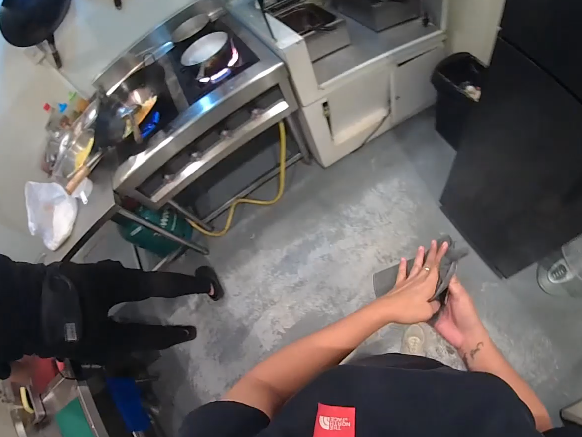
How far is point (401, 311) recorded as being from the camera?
385mm

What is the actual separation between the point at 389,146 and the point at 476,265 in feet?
2.738

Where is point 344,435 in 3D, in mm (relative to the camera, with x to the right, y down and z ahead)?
(35, 160, 183)

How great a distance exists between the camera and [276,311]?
1495mm

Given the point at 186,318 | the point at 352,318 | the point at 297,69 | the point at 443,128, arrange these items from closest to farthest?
1. the point at 352,318
2. the point at 297,69
3. the point at 443,128
4. the point at 186,318

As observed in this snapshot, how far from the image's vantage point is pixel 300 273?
154.4 centimetres

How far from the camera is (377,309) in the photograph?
388 millimetres

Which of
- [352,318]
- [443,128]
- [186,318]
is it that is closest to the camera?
[352,318]

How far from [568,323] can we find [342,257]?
128.3 cm

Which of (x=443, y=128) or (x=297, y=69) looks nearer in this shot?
(x=297, y=69)

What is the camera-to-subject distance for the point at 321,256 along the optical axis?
5.047 feet

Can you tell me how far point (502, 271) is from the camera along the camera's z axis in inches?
46.99

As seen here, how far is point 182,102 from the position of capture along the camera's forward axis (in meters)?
1.049

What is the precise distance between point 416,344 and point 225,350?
96.6 cm

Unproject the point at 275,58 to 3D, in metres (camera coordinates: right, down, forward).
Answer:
(-0.069, -0.562, 0.972)

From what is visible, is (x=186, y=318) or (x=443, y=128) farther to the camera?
(x=186, y=318)

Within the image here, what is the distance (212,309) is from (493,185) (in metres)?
1.585

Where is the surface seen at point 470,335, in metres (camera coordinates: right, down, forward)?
(0.262, 0.172, 0.372)

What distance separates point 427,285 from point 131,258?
1.756 metres

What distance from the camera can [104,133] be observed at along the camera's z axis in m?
1.045

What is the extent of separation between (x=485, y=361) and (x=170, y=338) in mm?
1723

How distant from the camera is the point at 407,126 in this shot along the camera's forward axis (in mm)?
1741
